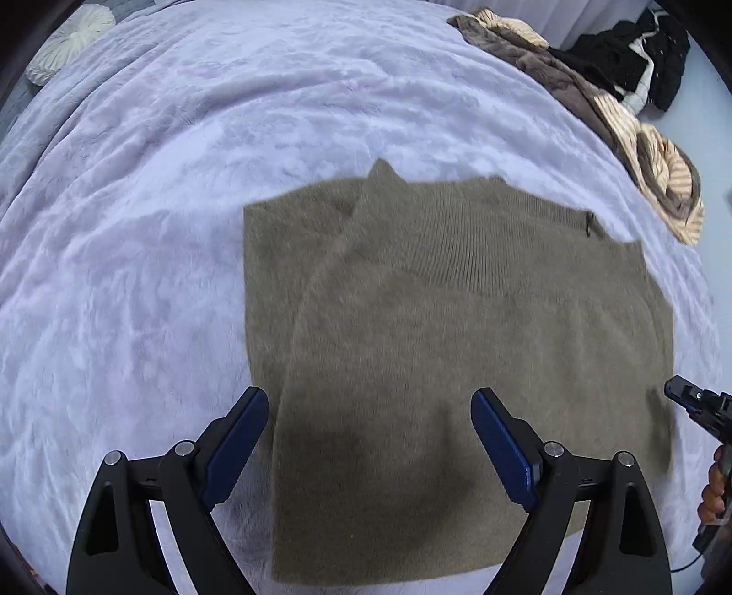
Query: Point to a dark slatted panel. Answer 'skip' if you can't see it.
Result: skip
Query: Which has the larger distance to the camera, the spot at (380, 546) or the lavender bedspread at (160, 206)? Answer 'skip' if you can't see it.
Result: the lavender bedspread at (160, 206)
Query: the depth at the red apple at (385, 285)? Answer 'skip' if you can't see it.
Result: skip
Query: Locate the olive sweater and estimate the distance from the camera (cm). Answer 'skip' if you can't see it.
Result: (458, 330), 17.4 cm
